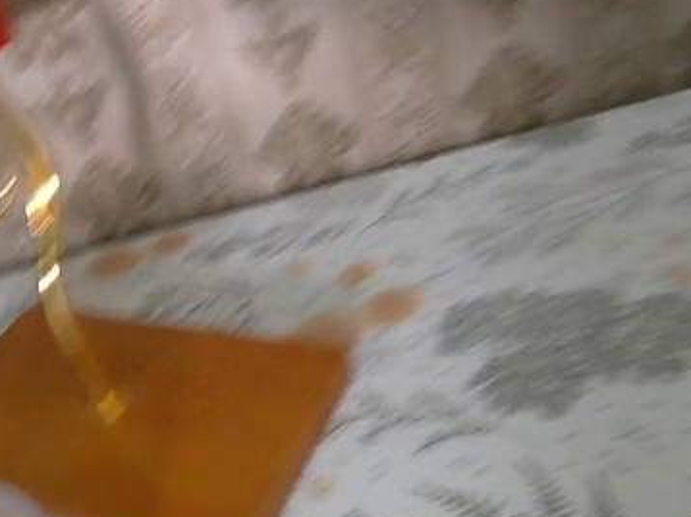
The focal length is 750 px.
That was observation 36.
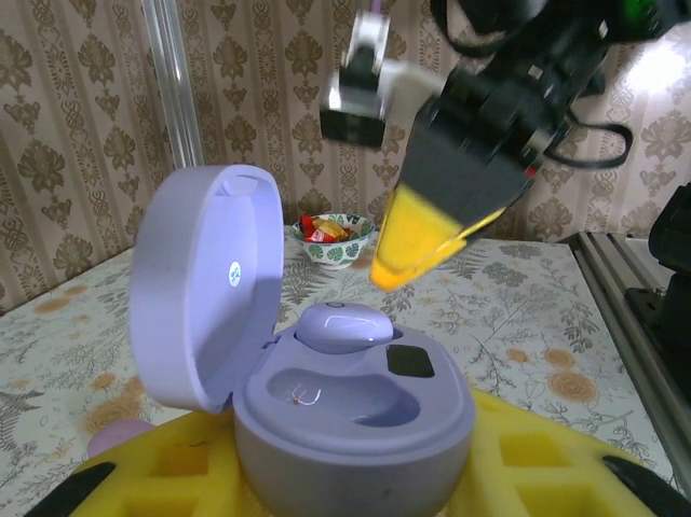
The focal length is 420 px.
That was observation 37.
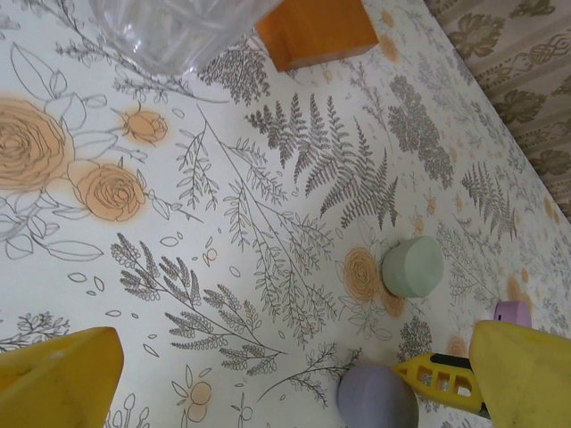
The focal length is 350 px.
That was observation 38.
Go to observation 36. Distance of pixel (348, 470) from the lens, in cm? 32.0 centimeters.
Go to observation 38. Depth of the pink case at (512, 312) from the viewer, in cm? 36.9 centimeters.
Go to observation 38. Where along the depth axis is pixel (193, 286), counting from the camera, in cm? 17.5 centimeters.
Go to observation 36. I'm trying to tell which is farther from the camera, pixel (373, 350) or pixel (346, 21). Pixel (346, 21).
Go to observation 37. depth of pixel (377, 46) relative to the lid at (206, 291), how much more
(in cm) 16.5 centimeters.
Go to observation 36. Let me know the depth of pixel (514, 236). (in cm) 43.2 centimeters.
